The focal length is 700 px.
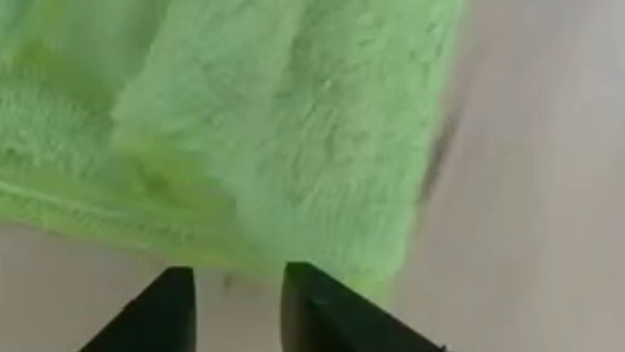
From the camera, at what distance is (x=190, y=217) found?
0.13m

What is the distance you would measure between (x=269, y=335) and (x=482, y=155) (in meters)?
0.06

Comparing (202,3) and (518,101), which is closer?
(202,3)

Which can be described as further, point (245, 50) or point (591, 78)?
point (591, 78)

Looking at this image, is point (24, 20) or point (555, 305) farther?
point (555, 305)

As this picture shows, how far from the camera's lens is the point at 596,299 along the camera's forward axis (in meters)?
0.16

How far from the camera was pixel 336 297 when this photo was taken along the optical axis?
98 mm

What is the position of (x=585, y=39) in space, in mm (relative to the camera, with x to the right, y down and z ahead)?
(58, -30, 167)

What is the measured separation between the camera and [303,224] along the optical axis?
0.12 meters

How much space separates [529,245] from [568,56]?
42 millimetres

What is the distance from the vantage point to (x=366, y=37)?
12.4 cm

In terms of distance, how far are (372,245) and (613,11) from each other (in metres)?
0.09

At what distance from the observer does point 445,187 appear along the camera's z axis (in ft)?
0.50

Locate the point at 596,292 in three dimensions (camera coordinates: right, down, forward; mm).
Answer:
(59, 25, 163)

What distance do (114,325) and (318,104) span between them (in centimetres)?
5.6

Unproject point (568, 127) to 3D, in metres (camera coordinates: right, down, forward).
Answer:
(0.054, -0.010, 0.164)

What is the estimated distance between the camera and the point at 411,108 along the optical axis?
0.421 feet

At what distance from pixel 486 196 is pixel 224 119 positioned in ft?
0.21

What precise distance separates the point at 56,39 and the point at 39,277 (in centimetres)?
4.3

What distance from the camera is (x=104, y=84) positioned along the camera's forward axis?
4.71 inches

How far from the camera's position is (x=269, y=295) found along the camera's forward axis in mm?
136
